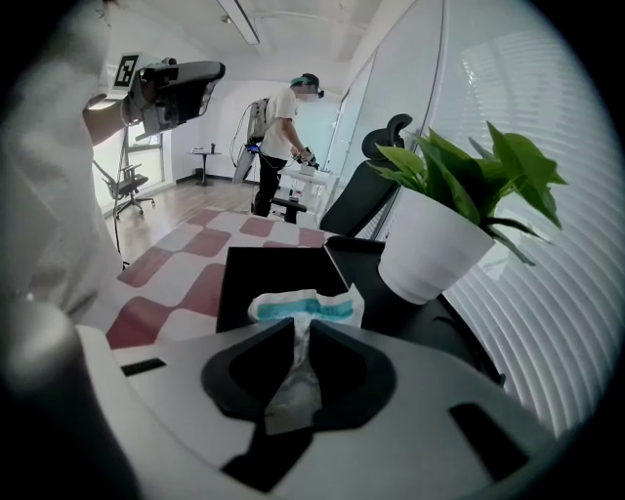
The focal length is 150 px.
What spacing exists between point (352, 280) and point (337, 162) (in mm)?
2684

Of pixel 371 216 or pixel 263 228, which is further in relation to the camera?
pixel 371 216

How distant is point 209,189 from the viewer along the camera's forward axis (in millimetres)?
2681

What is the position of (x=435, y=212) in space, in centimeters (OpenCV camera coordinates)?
(9.6, -2.8, 8.8)

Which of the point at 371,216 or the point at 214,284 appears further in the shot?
the point at 371,216

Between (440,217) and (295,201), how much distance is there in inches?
42.18

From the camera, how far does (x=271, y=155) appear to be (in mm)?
1170

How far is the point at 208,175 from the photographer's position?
323.9cm

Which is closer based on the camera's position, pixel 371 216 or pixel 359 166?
pixel 371 216

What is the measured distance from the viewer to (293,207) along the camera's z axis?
0.98 m

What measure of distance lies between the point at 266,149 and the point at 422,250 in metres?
1.44

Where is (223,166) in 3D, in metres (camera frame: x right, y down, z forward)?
(-2.130, -2.097, 3.140)

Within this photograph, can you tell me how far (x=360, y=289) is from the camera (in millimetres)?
138

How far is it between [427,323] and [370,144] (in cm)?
74.6

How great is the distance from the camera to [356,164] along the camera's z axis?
109.4 centimetres

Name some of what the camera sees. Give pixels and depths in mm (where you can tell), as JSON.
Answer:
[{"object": "crumpled white-and-teal wrapper", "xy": [304, 311]}, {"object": "round white plant pot", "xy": [430, 243], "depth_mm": 97}, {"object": "shallow black rectangular box", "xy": [265, 279], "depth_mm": 188}]

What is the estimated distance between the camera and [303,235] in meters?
0.35

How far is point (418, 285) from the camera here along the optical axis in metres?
0.12
